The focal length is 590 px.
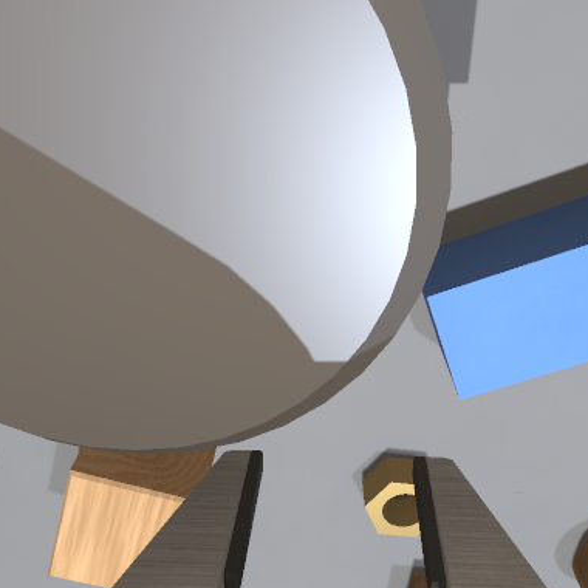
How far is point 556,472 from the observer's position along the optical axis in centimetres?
22.2

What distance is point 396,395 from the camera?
0.209 m

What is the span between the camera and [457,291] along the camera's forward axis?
157 mm

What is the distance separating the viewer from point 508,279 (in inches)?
6.09

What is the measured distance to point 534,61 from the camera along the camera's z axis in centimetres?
16.0

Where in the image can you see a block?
(119, 509)

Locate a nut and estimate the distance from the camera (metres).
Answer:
(396, 509), 0.225 metres

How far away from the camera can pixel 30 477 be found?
0.230 metres

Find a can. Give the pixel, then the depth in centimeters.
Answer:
[155,144], 5.2 centimeters

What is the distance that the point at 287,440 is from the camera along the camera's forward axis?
21.9 cm

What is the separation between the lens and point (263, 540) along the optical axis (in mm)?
242
